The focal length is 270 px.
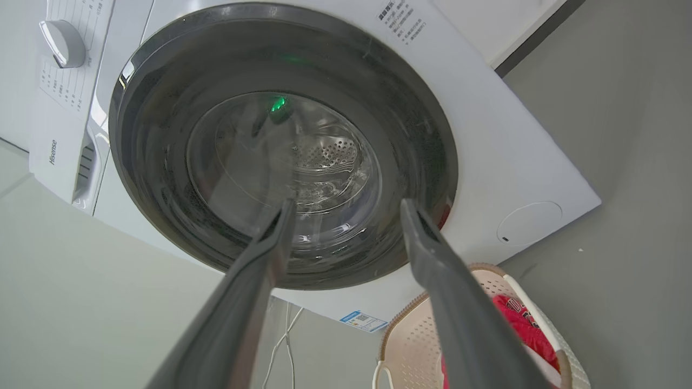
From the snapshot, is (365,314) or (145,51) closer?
(145,51)

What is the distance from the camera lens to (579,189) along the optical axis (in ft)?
1.43

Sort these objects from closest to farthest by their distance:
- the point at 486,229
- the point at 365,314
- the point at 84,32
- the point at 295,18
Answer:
the point at 295,18
the point at 84,32
the point at 486,229
the point at 365,314

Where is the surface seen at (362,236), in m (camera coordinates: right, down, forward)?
(0.034, 0.081, 0.474)

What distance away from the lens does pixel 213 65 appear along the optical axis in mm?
290

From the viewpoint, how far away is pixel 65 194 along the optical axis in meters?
0.46

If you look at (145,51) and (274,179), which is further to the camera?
(274,179)

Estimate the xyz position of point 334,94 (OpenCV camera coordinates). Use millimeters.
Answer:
(-11, -112, 311)

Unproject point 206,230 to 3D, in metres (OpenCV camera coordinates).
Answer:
(-0.244, 0.070, 0.472)

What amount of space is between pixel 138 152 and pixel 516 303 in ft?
2.18

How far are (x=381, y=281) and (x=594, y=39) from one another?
2.692 ft

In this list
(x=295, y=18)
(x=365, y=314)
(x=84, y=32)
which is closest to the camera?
(x=295, y=18)

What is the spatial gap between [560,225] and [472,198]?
8.05 inches

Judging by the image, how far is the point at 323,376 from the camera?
2.901ft

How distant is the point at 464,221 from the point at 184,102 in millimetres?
469

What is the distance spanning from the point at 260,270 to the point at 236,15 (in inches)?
10.44

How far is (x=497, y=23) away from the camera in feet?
2.73

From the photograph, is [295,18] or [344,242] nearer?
[295,18]

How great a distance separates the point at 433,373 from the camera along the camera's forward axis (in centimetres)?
55.4

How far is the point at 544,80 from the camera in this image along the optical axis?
734mm

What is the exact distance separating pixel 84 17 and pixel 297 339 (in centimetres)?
121.6

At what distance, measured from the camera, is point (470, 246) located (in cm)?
52.1

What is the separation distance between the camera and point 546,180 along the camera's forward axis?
1.389 feet
